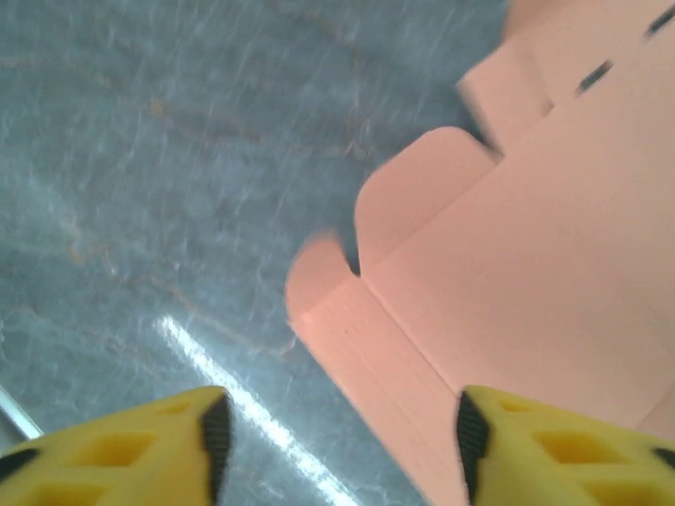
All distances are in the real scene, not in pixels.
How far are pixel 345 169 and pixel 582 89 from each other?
0.138 meters

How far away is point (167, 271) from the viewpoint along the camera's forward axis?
24.1 centimetres

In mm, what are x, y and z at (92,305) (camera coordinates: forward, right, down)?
(244, -149, 33)

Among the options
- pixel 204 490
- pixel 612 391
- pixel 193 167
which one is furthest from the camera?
pixel 193 167

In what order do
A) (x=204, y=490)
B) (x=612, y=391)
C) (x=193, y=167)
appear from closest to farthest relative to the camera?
(x=204, y=490)
(x=612, y=391)
(x=193, y=167)

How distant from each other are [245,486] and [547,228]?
0.708ft

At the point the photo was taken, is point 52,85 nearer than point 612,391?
No

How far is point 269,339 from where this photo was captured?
230mm

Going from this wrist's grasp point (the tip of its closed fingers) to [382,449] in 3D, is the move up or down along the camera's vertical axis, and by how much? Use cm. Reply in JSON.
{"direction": "down", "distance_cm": 7.1}

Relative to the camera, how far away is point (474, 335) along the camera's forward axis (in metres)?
0.219

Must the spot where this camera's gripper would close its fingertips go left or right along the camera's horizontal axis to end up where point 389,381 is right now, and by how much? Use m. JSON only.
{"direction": "right", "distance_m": 0.025}

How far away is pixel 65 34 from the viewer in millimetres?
264

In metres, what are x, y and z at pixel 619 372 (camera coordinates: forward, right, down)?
(0.209, 0.143, 0.063)

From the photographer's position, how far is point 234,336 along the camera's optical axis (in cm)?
23.3

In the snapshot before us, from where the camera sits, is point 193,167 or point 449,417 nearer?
point 449,417

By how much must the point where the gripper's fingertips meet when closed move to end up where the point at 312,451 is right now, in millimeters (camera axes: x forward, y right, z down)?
(128, -16, 74)

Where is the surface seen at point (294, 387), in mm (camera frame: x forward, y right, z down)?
(226, -26, 76)

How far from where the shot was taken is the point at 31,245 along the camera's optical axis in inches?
9.91

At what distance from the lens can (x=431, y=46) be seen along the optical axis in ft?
0.778

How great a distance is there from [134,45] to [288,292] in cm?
18.5

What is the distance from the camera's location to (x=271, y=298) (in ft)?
0.762

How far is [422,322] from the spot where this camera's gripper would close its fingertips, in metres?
0.136

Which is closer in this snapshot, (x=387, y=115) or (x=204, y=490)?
(x=204, y=490)

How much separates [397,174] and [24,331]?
0.791ft

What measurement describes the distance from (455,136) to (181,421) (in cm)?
20.5

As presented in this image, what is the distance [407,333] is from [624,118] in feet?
0.545

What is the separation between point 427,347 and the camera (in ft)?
0.724
